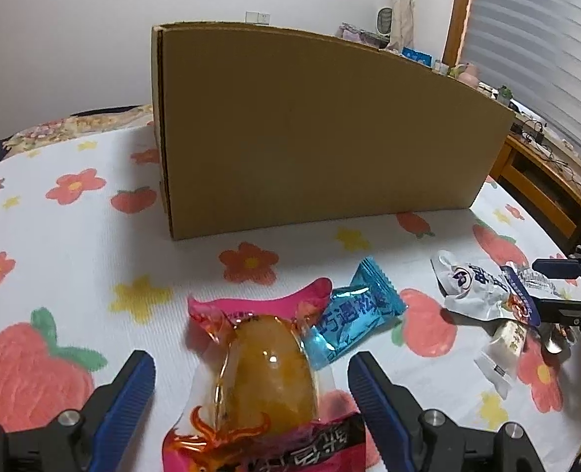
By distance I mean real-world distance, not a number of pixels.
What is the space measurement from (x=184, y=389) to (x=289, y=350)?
0.052 meters

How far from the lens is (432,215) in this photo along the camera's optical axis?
10.38 inches

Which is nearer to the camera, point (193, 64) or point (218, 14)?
point (193, 64)

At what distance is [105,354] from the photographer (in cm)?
11.1

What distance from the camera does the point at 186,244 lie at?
0.576ft

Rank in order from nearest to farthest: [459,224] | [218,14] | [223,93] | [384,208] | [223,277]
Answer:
[223,93] → [223,277] → [384,208] → [459,224] → [218,14]

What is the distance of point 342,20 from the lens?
187.3 cm

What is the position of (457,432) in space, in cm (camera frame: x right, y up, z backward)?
(4.8, -5.1, -6.1)

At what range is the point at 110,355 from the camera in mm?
112

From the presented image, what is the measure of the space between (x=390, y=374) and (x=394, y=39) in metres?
2.239

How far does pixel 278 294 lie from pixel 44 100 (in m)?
2.102

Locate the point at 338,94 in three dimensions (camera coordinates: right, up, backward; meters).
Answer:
(0.027, 0.076, -0.149)

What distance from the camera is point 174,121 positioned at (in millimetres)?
127

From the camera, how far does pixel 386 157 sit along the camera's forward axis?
19.6cm

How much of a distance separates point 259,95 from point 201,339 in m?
0.119

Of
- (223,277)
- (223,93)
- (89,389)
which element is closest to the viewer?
(89,389)

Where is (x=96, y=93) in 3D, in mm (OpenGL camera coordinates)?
(-1177, 958, -1490)

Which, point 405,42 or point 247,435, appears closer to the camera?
point 247,435

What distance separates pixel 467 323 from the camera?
169 mm

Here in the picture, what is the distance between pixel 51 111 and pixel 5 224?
1.943 metres

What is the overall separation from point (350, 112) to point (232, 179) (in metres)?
0.077

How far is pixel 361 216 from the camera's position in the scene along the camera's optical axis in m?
0.232

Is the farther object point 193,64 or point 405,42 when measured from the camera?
point 405,42
